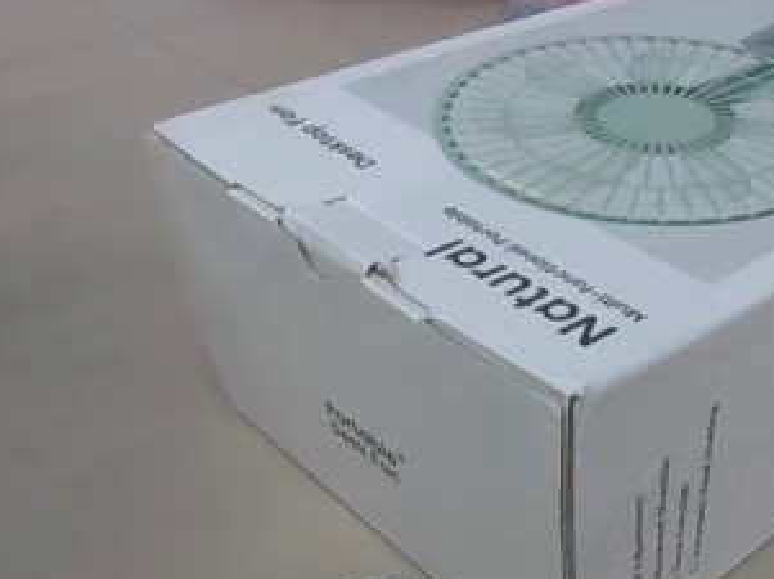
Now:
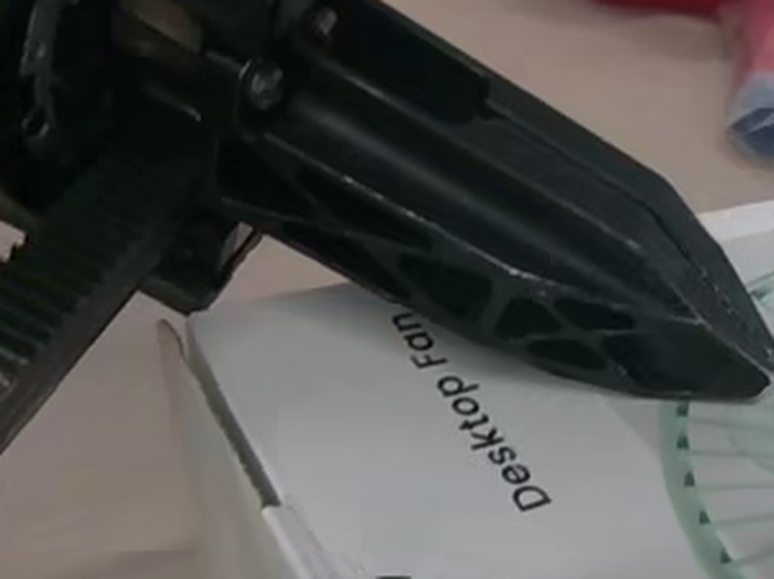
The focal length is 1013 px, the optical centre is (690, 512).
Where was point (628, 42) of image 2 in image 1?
[419, 4]
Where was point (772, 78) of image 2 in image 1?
out of view
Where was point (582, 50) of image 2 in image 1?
[382, 17]
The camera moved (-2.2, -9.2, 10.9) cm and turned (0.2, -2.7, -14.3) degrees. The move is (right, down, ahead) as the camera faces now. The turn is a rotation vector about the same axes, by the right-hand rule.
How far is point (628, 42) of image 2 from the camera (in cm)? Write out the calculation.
In image 1: (419, 4)
Lens distortion: small
Without the rotation = (419, 4) rotated by (-0.2, 2.7, 14.3) degrees = (601, -32)
Disparity in y = -32 - 42 = -74 px
Pixels from centre = -32 - 512 = -544 px
Depth = (focal length * move down - pixels from centre * move ahead) / disparity = (1013 * (-9.2) - (-544) * 10.9) / (-74) = (-9319.6 - (-5929.6)) / (-74) = -3390 / (-74) = 45.8 cm
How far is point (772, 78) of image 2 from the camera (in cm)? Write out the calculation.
In image 1: out of view, so can't triangulate
Depth by eye ~ 37.4 cm
